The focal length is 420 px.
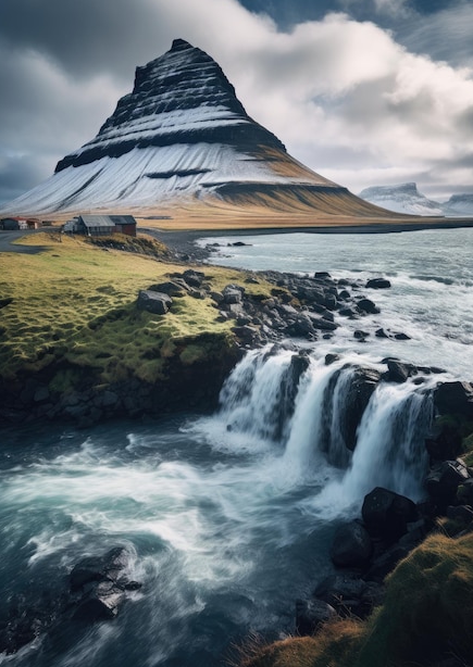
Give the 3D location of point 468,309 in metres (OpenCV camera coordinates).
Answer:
(24.95, -2.64, 45.45)

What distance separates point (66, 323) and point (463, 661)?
31.2 metres

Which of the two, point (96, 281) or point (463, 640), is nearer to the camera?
point (463, 640)

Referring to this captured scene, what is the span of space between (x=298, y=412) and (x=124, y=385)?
11718 millimetres

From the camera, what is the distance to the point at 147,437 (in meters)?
25.7

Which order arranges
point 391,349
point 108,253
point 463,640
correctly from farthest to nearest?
1. point 108,253
2. point 391,349
3. point 463,640

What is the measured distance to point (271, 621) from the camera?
13.7 meters

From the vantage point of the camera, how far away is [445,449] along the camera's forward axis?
17.6m

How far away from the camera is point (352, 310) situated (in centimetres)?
4402

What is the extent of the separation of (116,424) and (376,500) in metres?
17.0

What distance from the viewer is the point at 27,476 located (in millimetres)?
21993

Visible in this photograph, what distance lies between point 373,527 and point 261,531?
486 centimetres

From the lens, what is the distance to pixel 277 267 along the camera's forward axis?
240ft

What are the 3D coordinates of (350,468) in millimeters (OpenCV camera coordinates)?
(5660, 6707, 20957)

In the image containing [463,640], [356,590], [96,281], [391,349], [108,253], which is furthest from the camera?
[108,253]

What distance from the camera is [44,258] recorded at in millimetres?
53701

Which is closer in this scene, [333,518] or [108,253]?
[333,518]

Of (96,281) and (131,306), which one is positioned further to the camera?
(96,281)

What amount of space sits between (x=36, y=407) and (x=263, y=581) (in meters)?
19.1

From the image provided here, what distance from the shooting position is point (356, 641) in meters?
9.10

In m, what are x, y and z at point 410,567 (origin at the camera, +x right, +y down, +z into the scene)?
(3.90, 5.26, 9.50)

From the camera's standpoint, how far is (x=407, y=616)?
28.1 feet

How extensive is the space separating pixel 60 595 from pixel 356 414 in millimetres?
14917
